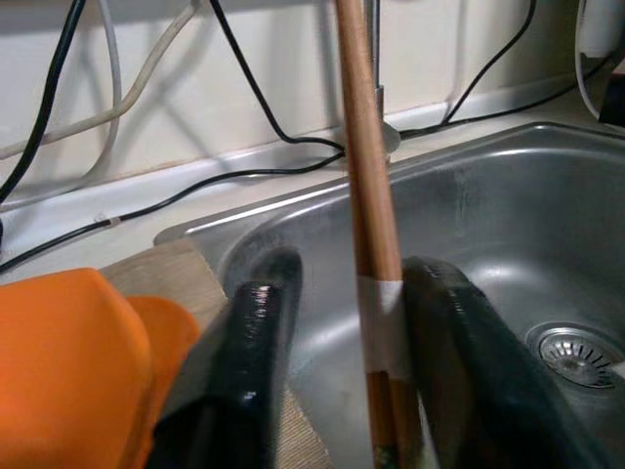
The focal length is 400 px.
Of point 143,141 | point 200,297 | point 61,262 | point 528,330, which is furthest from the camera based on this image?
point 528,330

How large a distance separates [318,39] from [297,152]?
12.9 cm

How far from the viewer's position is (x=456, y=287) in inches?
2.98

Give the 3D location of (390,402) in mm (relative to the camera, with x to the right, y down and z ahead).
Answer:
(16, 37, 90)

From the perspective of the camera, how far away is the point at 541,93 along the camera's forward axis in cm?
61.7

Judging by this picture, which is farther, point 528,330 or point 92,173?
point 528,330

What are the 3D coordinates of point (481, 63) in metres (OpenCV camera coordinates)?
(0.236, -0.252, 0.565)

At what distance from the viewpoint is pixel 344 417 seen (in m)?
0.387

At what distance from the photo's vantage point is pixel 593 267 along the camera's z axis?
49.8 centimetres

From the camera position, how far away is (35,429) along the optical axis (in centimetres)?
18.8

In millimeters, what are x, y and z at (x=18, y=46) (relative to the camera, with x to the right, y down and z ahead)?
(-245, -157, 321)

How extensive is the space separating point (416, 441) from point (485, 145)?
49.1 centimetres

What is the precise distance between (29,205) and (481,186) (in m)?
0.504

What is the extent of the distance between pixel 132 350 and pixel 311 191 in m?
0.286

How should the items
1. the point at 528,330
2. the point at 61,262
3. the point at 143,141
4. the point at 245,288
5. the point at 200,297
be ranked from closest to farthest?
1. the point at 245,288
2. the point at 200,297
3. the point at 61,262
4. the point at 143,141
5. the point at 528,330

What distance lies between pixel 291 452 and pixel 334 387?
0.253m

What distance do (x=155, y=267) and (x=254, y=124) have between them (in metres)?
0.218

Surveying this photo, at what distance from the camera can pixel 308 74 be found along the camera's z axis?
1.501ft

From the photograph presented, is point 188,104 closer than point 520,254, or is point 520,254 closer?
point 188,104

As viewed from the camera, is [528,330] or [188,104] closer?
[188,104]

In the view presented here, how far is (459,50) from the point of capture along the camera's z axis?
539 mm

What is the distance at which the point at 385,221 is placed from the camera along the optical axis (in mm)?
95

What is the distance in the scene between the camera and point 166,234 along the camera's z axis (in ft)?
1.218
